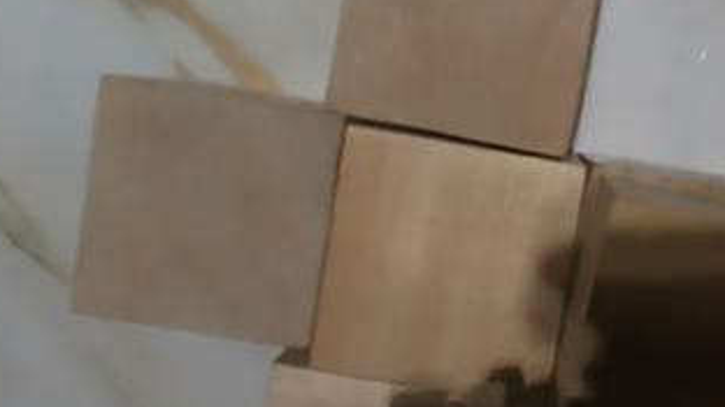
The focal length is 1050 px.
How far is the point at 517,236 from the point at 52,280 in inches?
5.99

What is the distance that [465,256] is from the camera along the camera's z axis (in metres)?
0.251

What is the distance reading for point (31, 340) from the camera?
0.334m

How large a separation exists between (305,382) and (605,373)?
9.1 centimetres

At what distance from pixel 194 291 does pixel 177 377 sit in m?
0.076

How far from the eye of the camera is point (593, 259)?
0.649 feet

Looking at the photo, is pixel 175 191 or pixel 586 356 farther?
pixel 175 191

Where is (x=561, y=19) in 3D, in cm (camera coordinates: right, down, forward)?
(4.6, -4.3, 23.9)

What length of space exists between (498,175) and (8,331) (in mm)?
168

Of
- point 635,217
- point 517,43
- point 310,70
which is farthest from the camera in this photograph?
point 310,70

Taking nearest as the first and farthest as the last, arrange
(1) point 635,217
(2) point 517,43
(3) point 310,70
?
(1) point 635,217 < (2) point 517,43 < (3) point 310,70

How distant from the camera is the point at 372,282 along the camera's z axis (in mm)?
255

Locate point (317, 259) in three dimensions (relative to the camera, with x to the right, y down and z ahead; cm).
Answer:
(-1.1, 1.3, 25.5)

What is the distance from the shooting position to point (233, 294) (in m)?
0.259

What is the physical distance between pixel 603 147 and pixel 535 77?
0.067m

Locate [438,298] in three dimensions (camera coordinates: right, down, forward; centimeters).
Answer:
(1.8, 2.3, 25.3)

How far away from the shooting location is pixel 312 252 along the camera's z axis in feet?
0.837

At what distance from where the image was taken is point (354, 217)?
25.3 centimetres

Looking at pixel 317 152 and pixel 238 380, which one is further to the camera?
pixel 238 380

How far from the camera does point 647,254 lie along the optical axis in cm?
18.8

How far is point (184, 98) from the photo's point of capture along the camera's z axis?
0.837ft

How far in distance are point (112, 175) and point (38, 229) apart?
7.9 centimetres

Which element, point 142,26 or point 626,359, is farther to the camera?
point 142,26
